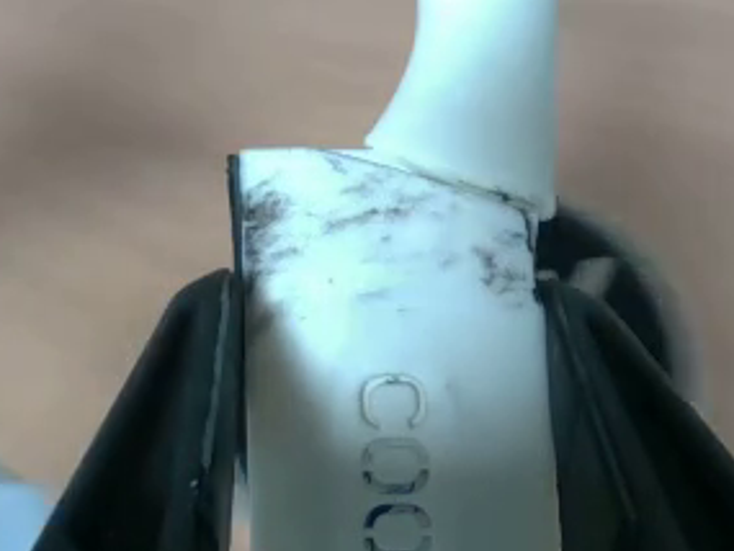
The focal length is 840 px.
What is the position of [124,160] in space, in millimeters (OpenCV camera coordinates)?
(-195, -91, 668)

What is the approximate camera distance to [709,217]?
0.53 meters

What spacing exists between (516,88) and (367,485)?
0.07 meters

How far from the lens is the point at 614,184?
55.4cm

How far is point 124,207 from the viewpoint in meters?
0.64

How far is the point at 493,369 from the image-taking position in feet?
0.41

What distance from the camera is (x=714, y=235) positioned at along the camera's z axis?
0.52m

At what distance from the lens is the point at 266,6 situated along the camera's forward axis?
73.9 cm

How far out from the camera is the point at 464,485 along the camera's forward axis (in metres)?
0.12

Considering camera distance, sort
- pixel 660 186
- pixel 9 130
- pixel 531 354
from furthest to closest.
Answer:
pixel 9 130, pixel 660 186, pixel 531 354

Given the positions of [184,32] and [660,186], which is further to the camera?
[184,32]

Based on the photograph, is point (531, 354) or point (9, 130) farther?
point (9, 130)

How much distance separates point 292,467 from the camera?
120 millimetres

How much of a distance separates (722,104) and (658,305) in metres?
0.35

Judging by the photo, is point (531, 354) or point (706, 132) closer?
point (531, 354)

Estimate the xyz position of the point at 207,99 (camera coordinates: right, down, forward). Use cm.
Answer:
(-13.1, -14.3, 68.6)

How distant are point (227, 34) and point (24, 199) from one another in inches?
8.71

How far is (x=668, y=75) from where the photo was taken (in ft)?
1.96

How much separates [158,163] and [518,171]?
55.6 cm

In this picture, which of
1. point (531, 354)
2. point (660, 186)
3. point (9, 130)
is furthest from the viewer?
point (9, 130)

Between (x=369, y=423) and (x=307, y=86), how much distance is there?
1.888ft

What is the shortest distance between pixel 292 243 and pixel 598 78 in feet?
1.72

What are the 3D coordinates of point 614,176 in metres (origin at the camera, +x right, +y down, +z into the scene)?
(0.159, -0.064, 0.558)
